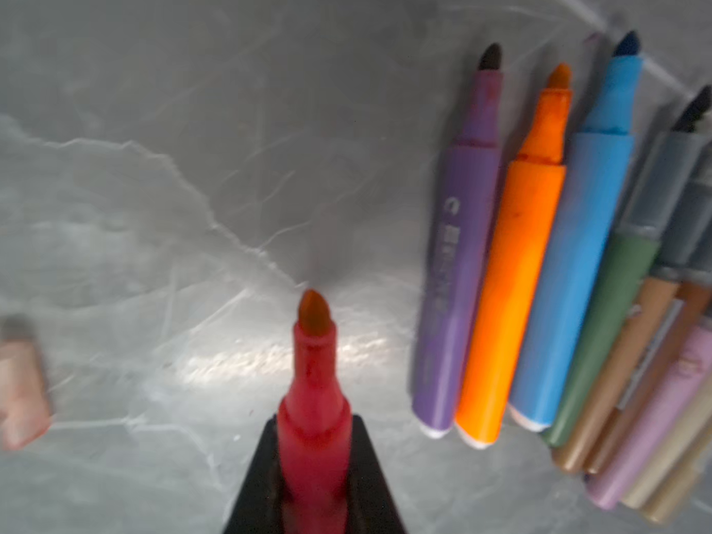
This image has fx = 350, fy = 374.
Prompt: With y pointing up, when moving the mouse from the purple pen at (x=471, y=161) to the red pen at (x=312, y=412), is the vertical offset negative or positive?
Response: negative

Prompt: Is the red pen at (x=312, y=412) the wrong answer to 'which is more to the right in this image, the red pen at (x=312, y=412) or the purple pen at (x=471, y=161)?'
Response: yes

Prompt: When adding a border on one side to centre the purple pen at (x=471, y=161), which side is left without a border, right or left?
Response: left

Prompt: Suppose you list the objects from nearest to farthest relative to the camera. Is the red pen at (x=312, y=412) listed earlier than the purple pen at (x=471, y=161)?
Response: yes

